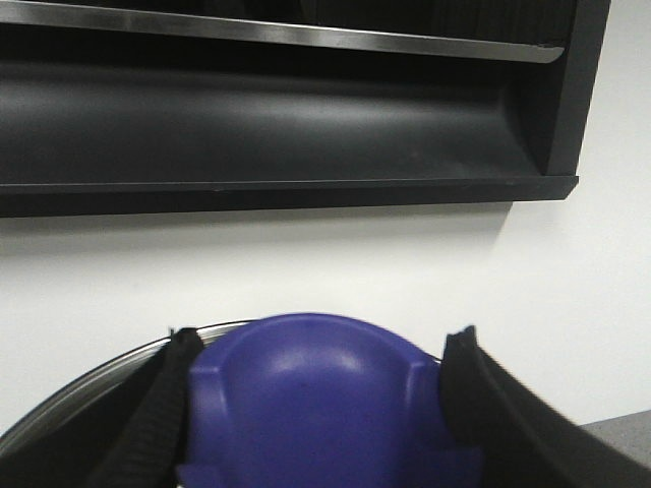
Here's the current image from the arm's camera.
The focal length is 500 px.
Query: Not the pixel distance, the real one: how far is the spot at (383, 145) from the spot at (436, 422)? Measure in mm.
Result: 325
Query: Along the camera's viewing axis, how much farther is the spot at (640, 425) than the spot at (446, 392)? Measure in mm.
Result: 521
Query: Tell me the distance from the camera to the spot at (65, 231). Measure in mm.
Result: 389
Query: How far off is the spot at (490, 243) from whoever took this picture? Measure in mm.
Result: 525
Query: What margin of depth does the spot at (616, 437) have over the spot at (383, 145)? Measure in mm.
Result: 188
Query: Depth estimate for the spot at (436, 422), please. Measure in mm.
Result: 106
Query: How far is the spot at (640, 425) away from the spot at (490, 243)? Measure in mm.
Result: 332
